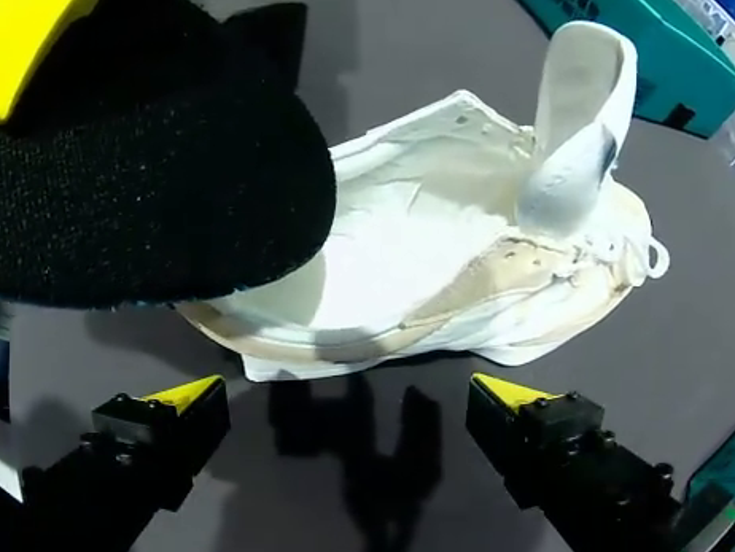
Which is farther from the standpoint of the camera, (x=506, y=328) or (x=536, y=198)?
(x=506, y=328)

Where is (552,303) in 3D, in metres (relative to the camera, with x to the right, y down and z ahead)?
(0.089, 0.014, 0.144)

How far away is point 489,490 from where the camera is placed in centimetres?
16.7

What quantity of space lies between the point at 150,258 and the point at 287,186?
0.041 metres

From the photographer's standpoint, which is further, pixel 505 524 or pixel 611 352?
pixel 611 352

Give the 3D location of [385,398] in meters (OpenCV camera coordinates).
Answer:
(0.011, 0.070, 0.185)

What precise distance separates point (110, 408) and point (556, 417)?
11.0 centimetres

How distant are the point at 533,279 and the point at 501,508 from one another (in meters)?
0.158

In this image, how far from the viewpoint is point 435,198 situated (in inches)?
6.26

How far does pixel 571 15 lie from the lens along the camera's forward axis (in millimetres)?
264

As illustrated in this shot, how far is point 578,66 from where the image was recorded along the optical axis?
76 millimetres

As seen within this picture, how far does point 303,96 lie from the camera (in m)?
0.256

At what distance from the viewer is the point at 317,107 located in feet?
0.824

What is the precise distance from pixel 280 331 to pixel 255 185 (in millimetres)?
54

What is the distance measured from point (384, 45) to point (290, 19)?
12.4 cm

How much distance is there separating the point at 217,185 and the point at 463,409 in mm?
179

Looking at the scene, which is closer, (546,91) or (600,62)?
(600,62)

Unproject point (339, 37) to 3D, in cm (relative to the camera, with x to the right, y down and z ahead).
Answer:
(-2.6, -24.7, 28.6)

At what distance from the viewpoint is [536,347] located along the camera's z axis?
17.2 cm

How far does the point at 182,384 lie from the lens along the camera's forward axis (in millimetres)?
180

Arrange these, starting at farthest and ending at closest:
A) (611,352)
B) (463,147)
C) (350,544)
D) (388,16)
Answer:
(388,16), (611,352), (350,544), (463,147)

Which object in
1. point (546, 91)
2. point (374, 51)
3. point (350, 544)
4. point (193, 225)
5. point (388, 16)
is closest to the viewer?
point (193, 225)

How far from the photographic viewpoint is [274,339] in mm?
110
